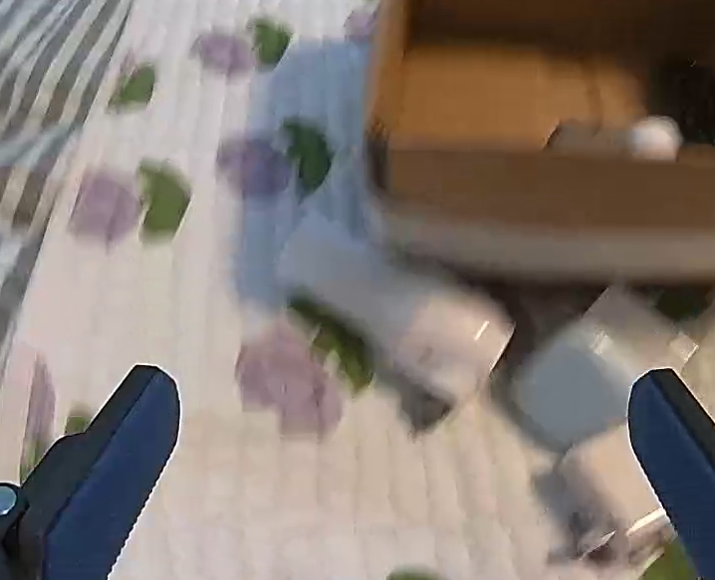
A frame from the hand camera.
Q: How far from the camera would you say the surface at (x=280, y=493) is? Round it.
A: Approx. 21 cm.
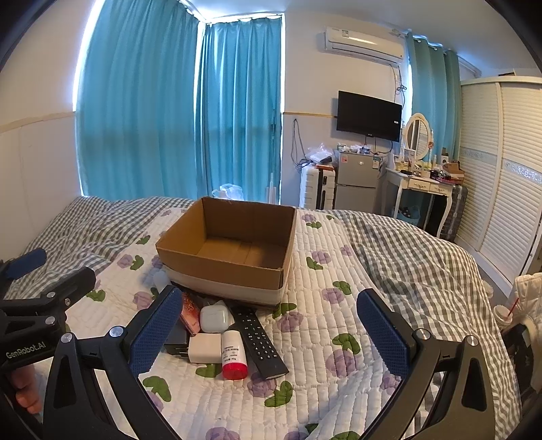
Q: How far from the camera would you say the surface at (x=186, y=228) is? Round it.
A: Approx. 41 cm.
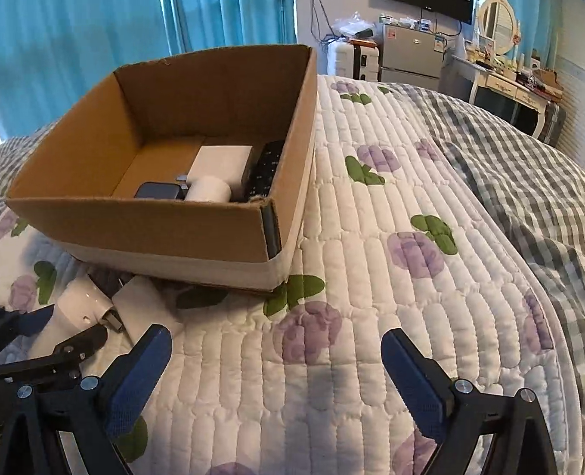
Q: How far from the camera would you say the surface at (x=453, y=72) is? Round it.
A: Approx. 135 cm.
